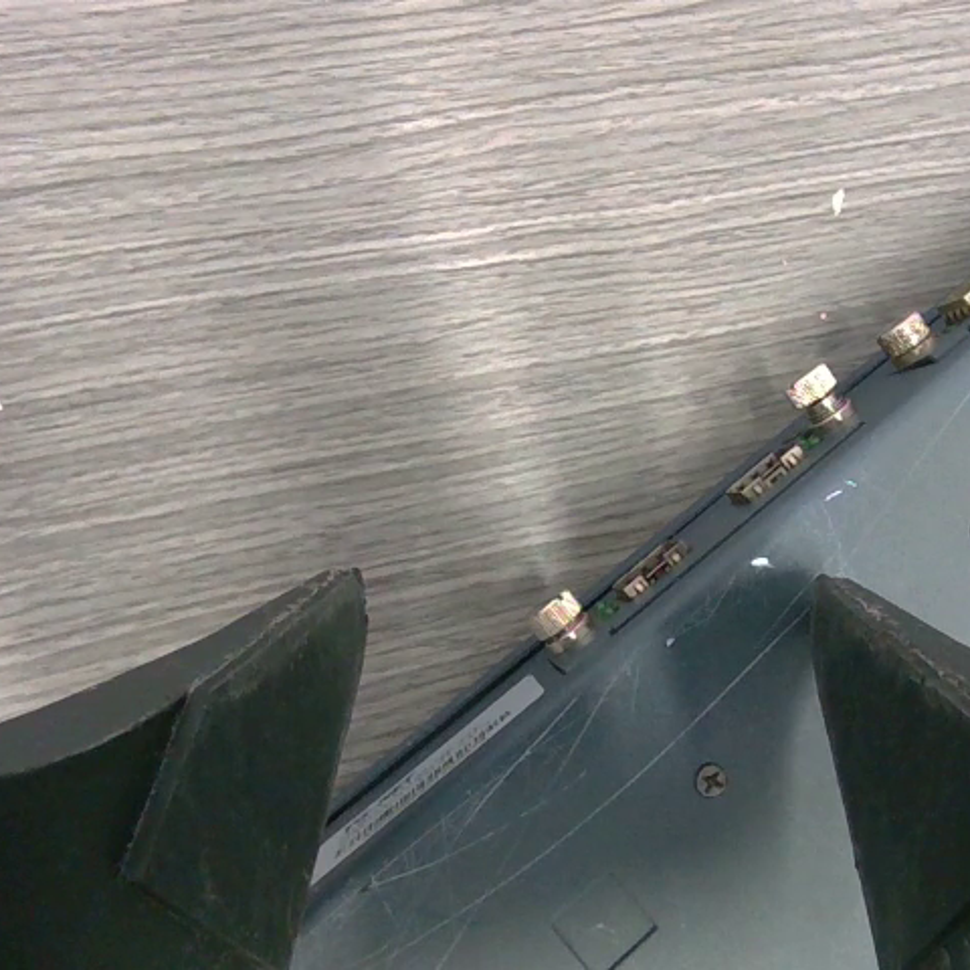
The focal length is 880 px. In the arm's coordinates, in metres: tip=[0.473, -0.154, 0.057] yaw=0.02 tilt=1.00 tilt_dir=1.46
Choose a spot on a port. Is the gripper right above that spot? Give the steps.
Port: at (762, 475)
Going straight down, the gripper lands at: (552, 594)
Error right in the image ≈ 0.036 m
Error up in the image ≈ 0.023 m
Image right, in the arm's axes = (cos(yaw), sin(yaw)) = (cos(0.02), sin(0.02)) = (1.000, 0.020)
Image up, in the arm's axes = (-sin(yaw), cos(yaw)) = (-0.020, 1.000)
Move = error right * image right + error up * image up = 0.036 * (1.000, 0.020) + 0.023 * (-0.020, 1.000) = (0.036, 0.024) m
Goal = tip + move = (0.473, -0.154) + (0.036, 0.024) = (0.509, -0.130) m
Length of the move = sqrt(0.036^2 + 0.024^2) = 0.043 m
Lined up (within 0.02 m)? 0.043 >= 0.02, so no
